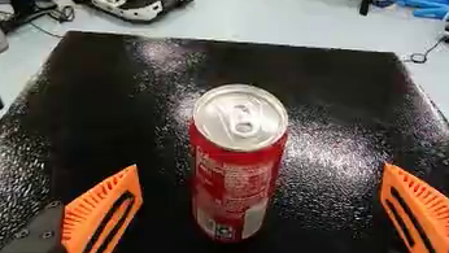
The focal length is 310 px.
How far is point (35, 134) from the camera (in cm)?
26.8
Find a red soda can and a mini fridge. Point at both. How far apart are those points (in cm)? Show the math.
Red soda can: at (238, 171), depth ~ 16.9 cm
Mini fridge: at (326, 95), depth ~ 37.0 cm
Offset across the image ~ 10.4 cm
Depth offset = 37.0 - 16.9 = 20.1 cm
Total distance = sqrt(offset across the image**2 + depth offset**2) = sqrt(10.4**2 + 20.1**2) = 22.6 cm
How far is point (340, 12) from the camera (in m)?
2.635
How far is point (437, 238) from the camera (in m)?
0.123
